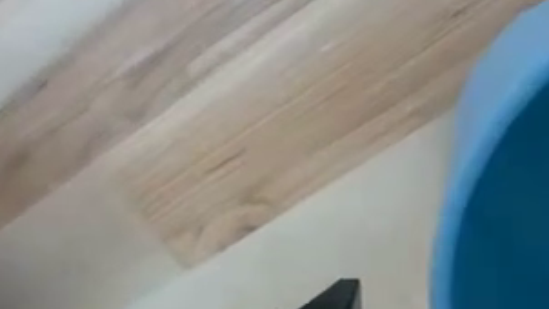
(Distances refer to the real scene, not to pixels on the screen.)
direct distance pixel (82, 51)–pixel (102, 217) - 0.05 m.
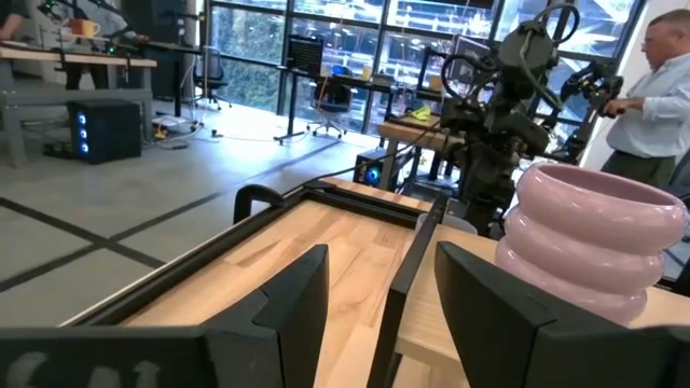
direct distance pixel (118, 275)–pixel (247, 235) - 1.45 m.
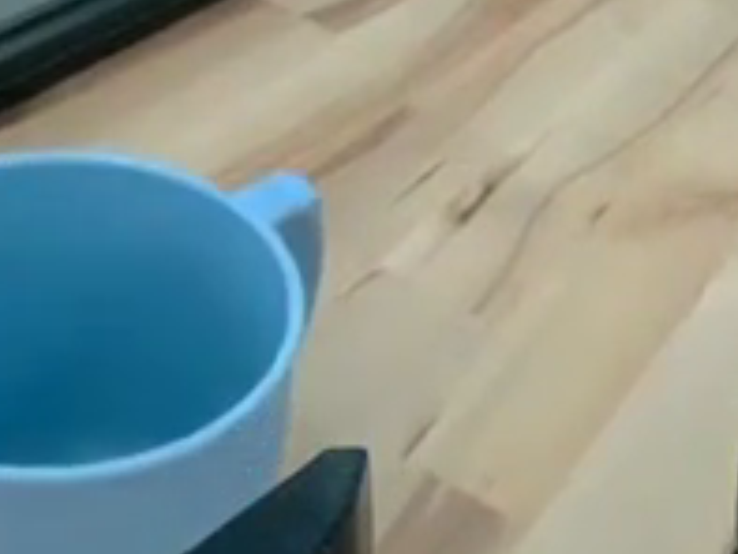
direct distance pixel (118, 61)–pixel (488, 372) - 0.19 m.
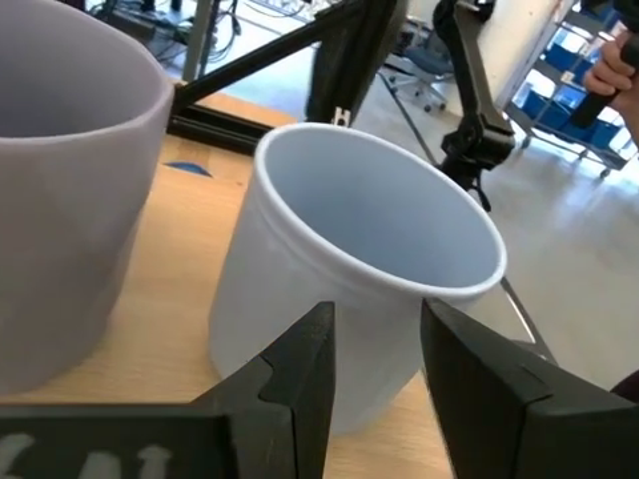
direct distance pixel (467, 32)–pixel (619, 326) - 2.05 m.
